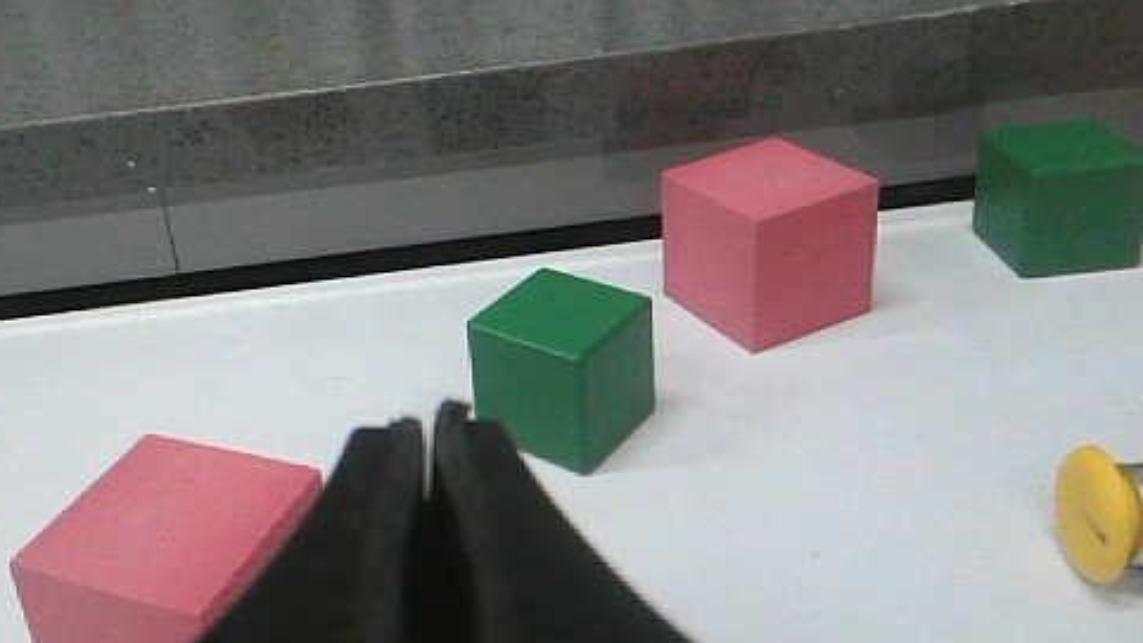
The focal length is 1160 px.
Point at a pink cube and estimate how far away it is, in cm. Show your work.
Location: (767, 221)
Edge pixels: (665, 244), (873, 244)
Apparent size = 873 - 665 = 208 px
True size ≈ 8.2 cm
Depth = focal length · true size / apparent size = 1160 · 8.2 / 208 = 45.7 cm
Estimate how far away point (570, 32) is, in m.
0.552
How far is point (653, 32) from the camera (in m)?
0.538
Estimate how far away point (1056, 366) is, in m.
0.434
